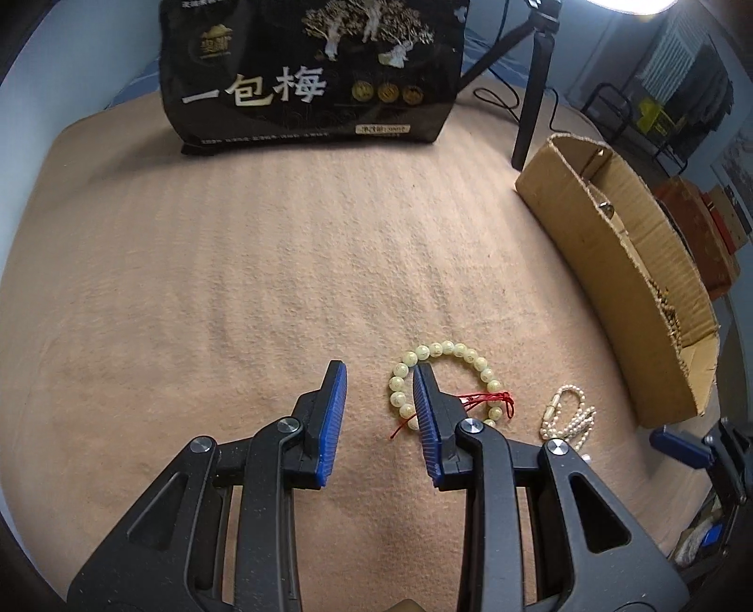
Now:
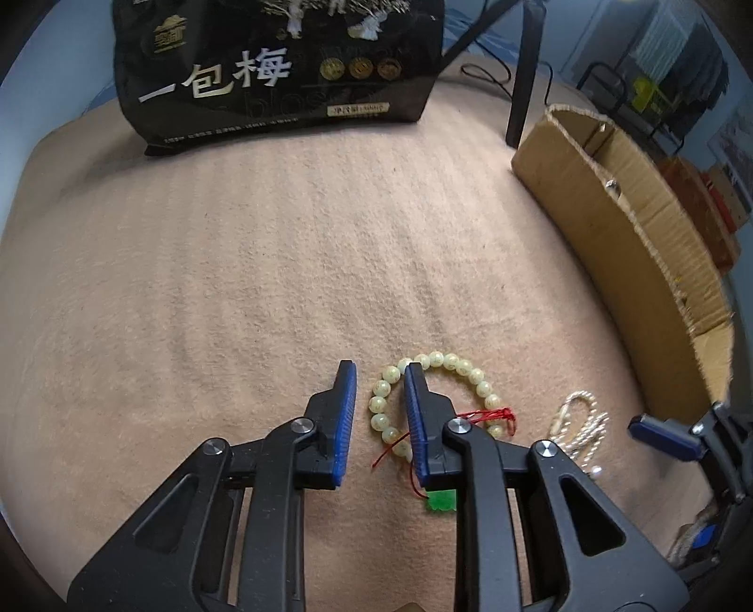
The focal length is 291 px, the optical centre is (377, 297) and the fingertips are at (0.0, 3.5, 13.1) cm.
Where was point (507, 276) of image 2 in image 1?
[507, 282]
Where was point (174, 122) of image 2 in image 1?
[213, 125]
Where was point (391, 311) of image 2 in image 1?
[409, 306]
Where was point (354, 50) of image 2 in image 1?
[382, 76]
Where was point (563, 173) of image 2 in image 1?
[560, 194]
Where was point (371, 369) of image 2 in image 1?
[391, 354]
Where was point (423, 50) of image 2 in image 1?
[443, 79]
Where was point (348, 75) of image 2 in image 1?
[376, 98]
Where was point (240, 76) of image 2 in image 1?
[280, 90]
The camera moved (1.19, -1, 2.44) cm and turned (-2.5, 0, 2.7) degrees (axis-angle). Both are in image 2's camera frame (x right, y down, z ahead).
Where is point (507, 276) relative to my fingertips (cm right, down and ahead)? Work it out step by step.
Match in image 1: (507, 282)
Lens distortion: small
Without the rotation = (507, 282) rotated by (2.5, 0, -2.7) degrees = (506, 263)
Shift in y = 263 − 276 = -13 px
Pixels from centre = 263 − 297 = -34 px
Depth = (focal length × move down − pixels from centre × move ahead) ÷ shift = (291 × (-1) − (-34) × 2.44) ÷ (-13) = (-291 − (-82.96)) ÷ (-13) = -208.04 ÷ (-13) = 16.0 cm
Right of the camera ≈ 7.7 cm
Down from the camera ≈ -1.3 cm
Offset = (right, down, depth) − fingertips = (7.7, -1.3, 16.0) − (0.0, 3.5, 13.1) = (7.7, -4.8, 2.9) cm
Would the fingertips close on that exact spot? no
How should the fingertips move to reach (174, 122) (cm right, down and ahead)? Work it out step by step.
Match in image 1: (213, 125)
Lens distortion: too large to triangulate
Depth ≈ 14.4 cm
Right of the camera ≈ -14.9 cm
Down from the camera ≈ -12.8 cm
Offset = (right, down, depth) − fingertips = (-14.9, -12.8, 14.4) − (0.0, 3.5, 13.1) = (-14.9, -16.3, 1.3) cm
Would the fingertips close on that exact spot? no
